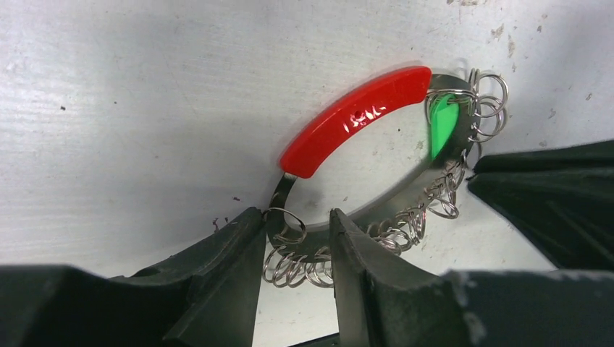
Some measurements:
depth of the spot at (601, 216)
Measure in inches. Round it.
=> 5
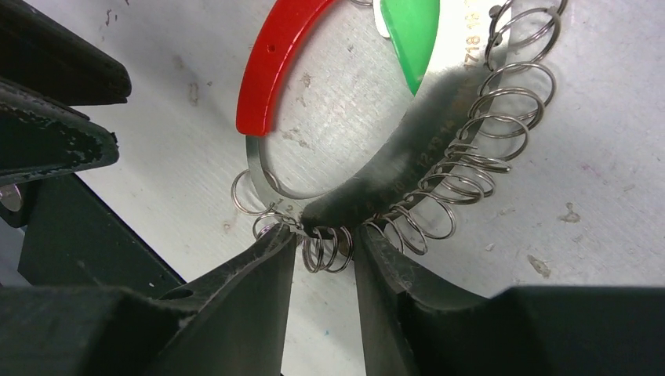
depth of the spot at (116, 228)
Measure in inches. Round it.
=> 9
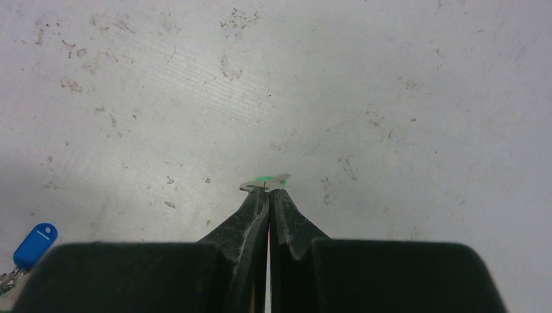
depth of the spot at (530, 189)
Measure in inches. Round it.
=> 12
